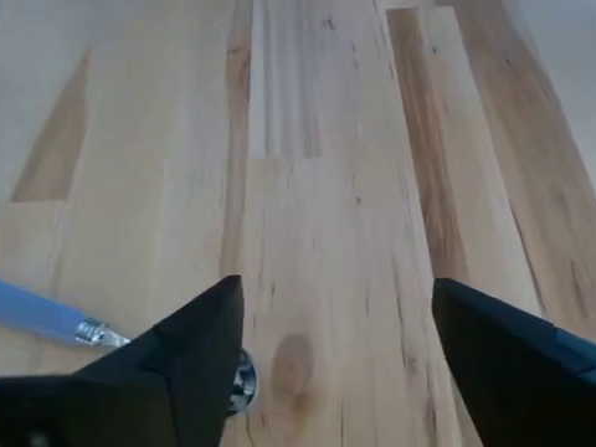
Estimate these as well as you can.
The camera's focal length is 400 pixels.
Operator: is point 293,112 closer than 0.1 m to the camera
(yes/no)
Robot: no
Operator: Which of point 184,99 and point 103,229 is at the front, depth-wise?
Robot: point 103,229
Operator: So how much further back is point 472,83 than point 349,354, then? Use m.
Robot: 0.060
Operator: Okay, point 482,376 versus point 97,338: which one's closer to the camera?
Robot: point 482,376
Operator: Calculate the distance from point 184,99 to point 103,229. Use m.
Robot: 0.089
